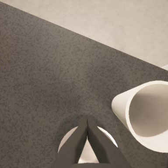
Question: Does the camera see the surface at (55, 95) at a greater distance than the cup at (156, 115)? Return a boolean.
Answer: true

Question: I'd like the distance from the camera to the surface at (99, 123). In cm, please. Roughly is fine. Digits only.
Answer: 20

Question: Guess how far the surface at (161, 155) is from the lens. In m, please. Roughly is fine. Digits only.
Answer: 0.19

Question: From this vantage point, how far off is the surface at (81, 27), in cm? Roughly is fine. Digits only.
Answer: 108

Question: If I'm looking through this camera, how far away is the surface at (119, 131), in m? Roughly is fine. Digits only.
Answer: 0.20

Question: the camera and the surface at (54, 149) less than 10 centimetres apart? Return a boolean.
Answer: false

